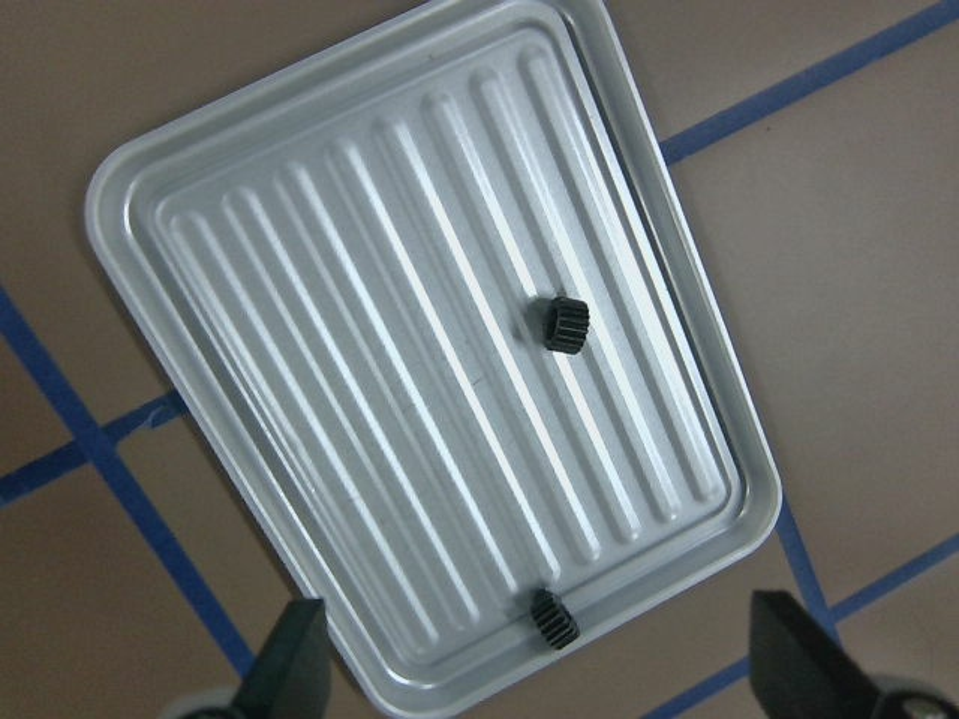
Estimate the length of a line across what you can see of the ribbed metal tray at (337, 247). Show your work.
Actual size ≈ 26.1 cm
Opposite edges: (315, 55), (590, 639)
Size in the image = √((590 - 315)² + (639 - 55)²) = 646 px
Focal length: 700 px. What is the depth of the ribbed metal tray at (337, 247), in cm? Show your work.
Distance from the camera = focal length · actual size / size in the image = 700 · 26.1 / 646 = 28.3 cm
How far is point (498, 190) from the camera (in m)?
0.272
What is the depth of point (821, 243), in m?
0.303
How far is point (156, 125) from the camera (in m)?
0.248
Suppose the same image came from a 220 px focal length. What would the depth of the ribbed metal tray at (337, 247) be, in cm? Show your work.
Distance from the camera = focal length · actual size / size in the image = 220 · 26.1 / 646 = 8.9 cm
